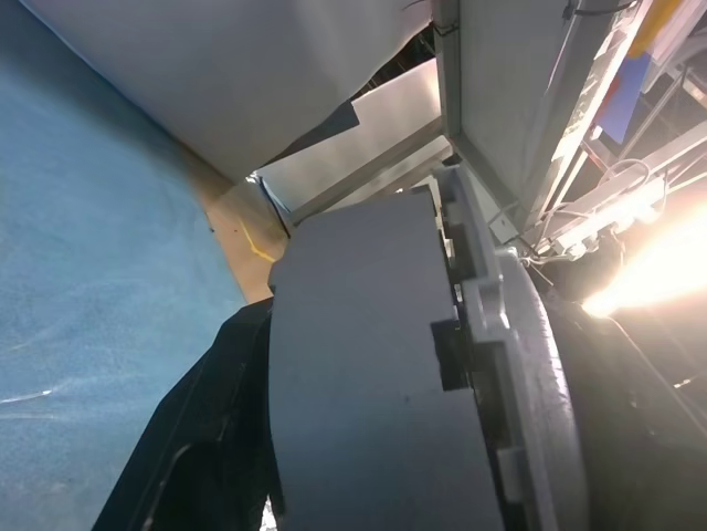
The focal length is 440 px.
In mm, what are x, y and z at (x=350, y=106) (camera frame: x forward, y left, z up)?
(638, 8, 239)

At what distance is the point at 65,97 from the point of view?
371 millimetres

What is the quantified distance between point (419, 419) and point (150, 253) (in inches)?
13.05

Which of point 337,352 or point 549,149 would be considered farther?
point 549,149

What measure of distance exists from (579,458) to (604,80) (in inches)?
18.13

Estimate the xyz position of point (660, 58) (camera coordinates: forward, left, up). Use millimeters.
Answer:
(485, -340, 238)

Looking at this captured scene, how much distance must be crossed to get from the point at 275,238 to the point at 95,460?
0.583 meters

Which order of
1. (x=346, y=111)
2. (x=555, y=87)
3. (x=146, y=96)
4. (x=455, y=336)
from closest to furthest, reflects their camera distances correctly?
(x=455, y=336)
(x=555, y=87)
(x=146, y=96)
(x=346, y=111)

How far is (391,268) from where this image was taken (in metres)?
0.070

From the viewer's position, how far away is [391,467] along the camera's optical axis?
2.27 inches

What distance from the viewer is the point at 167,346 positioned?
28.9 cm

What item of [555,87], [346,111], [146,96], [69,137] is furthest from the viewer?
[346,111]

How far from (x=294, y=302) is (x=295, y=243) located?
15mm

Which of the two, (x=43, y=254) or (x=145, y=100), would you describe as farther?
(x=145, y=100)

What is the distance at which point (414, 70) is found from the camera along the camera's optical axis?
2.779 feet

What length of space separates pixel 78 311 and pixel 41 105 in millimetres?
196

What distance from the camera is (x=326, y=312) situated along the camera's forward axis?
67 millimetres

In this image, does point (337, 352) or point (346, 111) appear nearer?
point (337, 352)

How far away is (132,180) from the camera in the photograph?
1.282 ft

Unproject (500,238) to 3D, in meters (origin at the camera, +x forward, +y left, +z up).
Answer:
(0.937, -0.310, 0.068)

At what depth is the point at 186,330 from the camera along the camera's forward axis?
32.3cm

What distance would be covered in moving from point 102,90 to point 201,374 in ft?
1.637

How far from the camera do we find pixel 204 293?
0.387 metres
